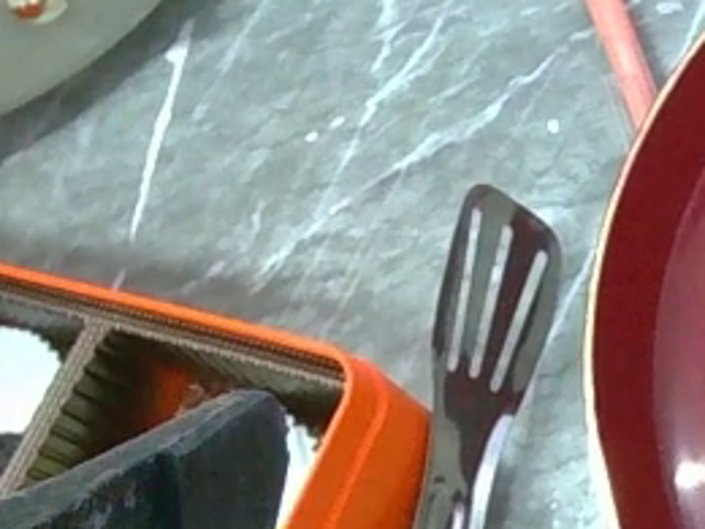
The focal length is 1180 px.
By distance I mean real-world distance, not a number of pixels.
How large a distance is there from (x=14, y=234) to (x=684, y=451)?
288mm

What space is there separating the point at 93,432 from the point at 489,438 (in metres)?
0.116

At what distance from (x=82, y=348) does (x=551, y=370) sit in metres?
0.132

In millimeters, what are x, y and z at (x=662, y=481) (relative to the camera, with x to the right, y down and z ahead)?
(77, 54, 286)

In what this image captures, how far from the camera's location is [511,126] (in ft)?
1.250

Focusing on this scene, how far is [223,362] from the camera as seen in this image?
0.337 m

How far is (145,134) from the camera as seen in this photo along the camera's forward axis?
1.556ft

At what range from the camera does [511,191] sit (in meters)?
0.369

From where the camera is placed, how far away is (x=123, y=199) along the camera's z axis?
462 millimetres

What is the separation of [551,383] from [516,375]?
0.036 ft

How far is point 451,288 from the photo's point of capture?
30.8cm

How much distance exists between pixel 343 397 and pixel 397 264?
7.4 cm

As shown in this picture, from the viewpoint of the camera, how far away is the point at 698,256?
313mm

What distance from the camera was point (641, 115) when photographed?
0.344 meters

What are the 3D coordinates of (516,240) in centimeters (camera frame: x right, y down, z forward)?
(4.6, -0.7, 32.9)

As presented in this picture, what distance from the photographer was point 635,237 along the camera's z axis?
1.018 feet

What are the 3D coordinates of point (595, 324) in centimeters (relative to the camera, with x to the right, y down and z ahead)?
(6.1, 1.5, 29.4)
